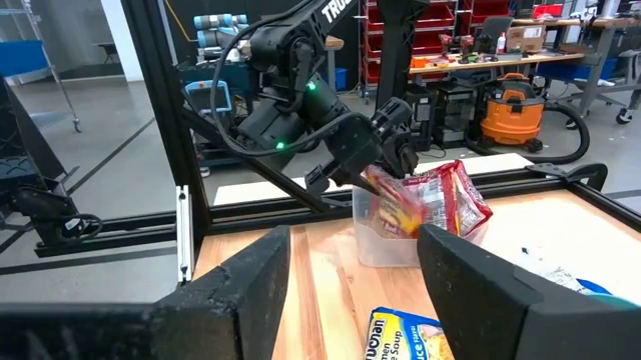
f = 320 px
* **the packet at (426,200) sideways correction:** 14 cm to the right
* **the packet at (426,200) observed depth:** 46 cm
